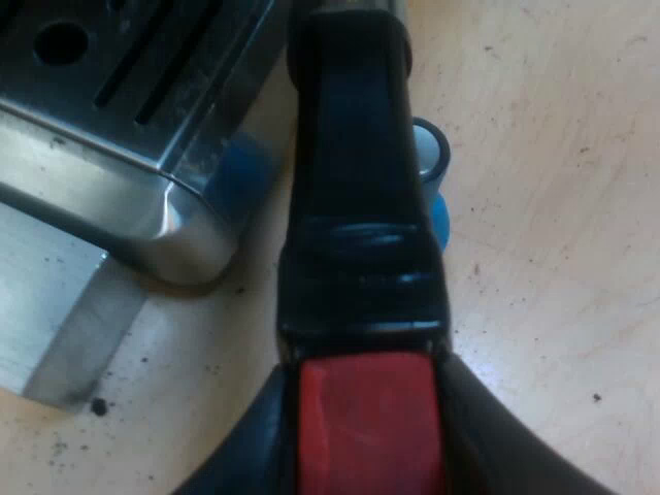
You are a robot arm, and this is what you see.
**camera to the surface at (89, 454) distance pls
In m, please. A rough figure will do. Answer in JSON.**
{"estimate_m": 0.23}

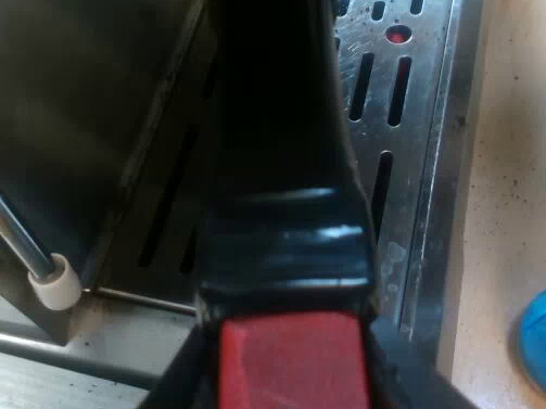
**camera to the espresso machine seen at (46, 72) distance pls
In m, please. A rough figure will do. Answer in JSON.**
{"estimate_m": 0.19}

